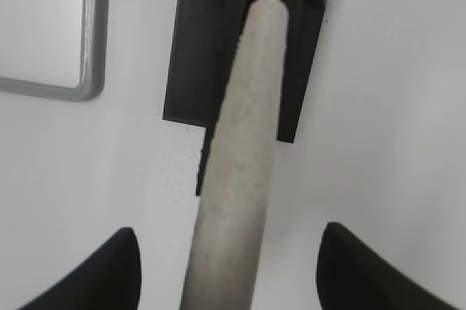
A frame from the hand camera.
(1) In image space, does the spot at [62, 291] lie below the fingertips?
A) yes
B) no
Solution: A) yes
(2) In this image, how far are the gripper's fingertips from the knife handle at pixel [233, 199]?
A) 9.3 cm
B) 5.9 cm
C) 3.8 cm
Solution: C) 3.8 cm
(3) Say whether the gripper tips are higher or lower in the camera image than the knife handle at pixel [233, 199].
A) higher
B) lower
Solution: B) lower
